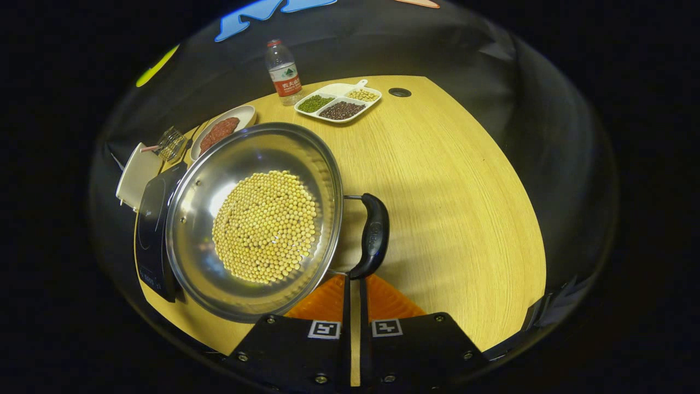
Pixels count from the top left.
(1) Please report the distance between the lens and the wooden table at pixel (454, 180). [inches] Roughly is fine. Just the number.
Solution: 8
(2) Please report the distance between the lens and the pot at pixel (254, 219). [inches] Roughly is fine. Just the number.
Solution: 8
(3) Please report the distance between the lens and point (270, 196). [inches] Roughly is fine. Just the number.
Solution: 9
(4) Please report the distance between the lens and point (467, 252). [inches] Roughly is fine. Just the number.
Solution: 7
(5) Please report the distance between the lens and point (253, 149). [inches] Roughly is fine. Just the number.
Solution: 9
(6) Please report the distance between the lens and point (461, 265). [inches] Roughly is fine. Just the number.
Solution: 6
